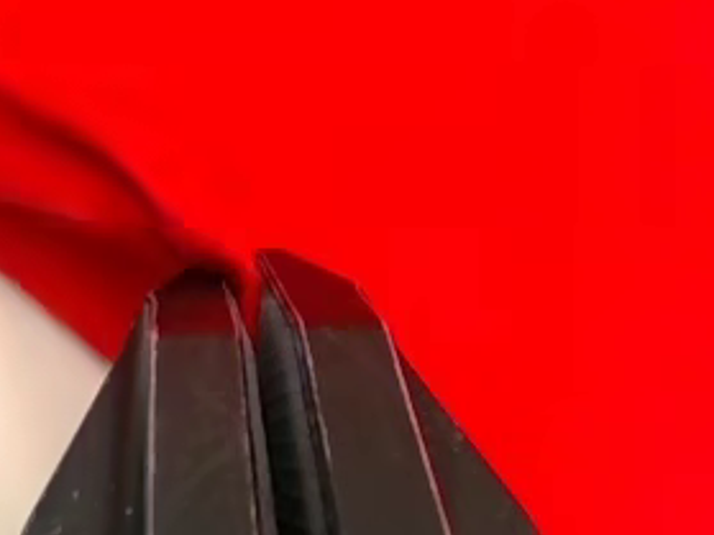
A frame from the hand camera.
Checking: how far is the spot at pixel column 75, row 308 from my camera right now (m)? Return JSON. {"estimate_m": 0.111}
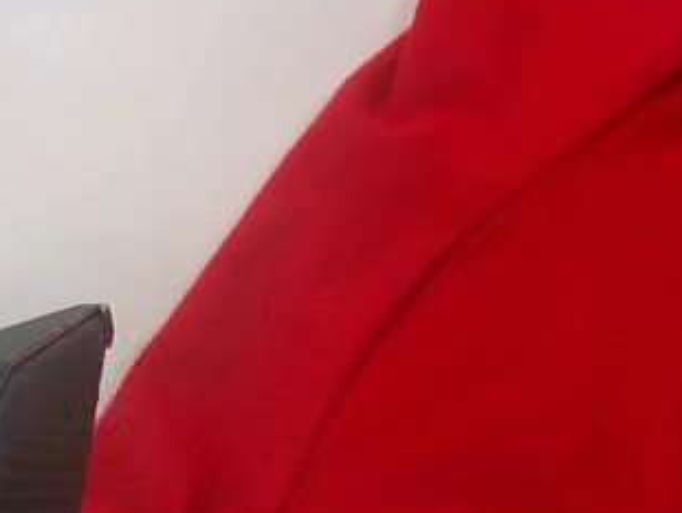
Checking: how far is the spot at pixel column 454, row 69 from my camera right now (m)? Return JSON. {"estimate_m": 0.182}
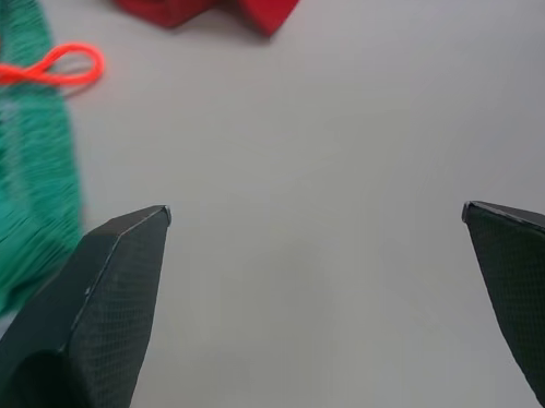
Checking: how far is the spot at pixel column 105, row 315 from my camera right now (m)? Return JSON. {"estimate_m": 0.064}
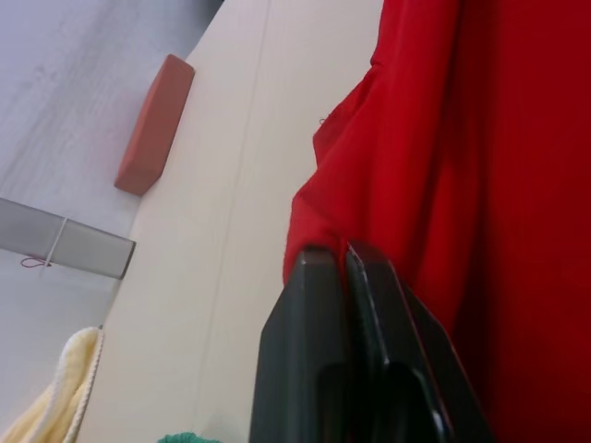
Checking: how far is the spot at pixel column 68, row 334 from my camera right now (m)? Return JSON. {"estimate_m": 0.505}
